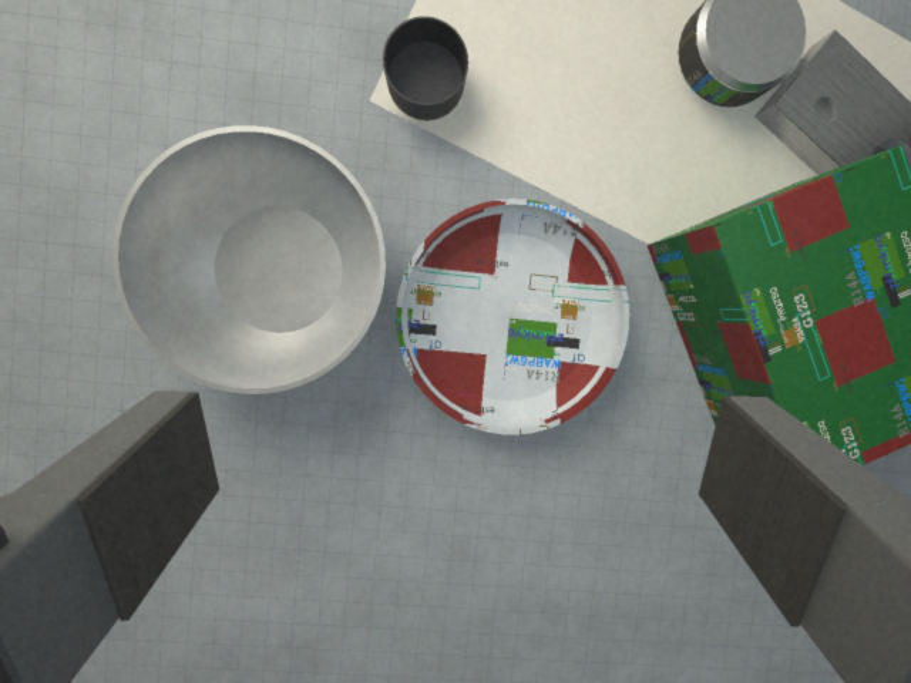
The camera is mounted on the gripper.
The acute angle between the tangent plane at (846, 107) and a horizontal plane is 0 degrees.
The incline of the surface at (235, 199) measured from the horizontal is 43 degrees.
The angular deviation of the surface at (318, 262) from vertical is 90 degrees.
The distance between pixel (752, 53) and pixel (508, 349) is 28.4 cm.
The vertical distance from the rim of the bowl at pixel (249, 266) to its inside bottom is 5.8 cm.
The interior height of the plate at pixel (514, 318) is 2.1 cm.
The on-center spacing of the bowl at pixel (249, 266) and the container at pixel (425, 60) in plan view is 18.7 cm.
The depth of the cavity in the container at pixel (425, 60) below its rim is 2.8 cm.
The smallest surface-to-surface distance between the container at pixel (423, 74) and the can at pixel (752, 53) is 17.1 cm.
